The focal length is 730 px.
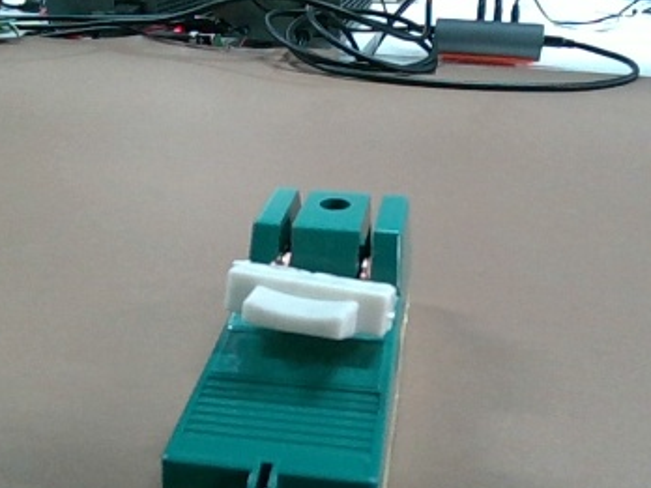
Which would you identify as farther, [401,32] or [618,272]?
[401,32]

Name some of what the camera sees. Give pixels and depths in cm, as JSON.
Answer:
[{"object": "green switch", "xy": [287, 414], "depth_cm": 15.2}]

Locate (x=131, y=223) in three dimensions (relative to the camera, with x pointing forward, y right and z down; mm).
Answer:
(311, -83, -9)

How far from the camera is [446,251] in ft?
0.955

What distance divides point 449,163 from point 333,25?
285 mm

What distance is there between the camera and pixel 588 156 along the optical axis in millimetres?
402

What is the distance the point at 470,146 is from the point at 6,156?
25.2 centimetres

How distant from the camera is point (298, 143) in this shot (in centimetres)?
41.3

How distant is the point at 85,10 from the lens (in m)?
0.728

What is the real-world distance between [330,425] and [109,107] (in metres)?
0.378

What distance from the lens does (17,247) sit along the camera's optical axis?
0.289 metres

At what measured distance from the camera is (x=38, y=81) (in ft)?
1.752

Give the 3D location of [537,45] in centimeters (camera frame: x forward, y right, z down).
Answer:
(62.1, 18.0, -16.8)

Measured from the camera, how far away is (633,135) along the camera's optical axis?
1.441 feet

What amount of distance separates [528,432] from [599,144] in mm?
272

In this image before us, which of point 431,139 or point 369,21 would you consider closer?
point 431,139

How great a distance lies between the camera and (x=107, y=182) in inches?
13.95

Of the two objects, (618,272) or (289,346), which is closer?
(289,346)
